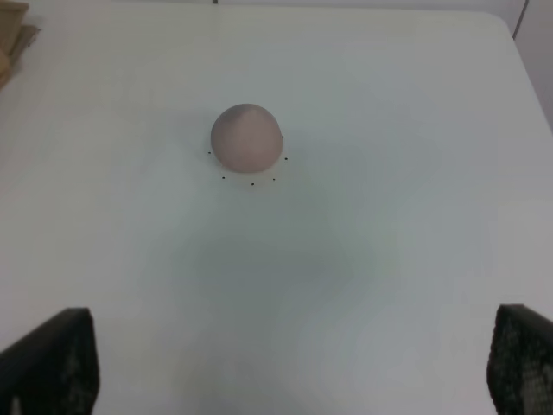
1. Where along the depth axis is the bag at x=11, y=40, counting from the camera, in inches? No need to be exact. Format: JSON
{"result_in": 23}
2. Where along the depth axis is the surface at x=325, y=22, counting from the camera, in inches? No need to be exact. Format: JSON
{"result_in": 27}
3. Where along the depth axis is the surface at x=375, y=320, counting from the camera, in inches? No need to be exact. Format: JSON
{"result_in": 16}
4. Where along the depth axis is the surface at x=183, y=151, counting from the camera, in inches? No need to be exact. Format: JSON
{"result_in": 20}
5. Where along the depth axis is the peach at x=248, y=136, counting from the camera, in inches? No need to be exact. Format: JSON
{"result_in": 19}
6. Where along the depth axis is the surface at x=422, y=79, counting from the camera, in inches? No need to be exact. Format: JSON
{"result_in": 24}
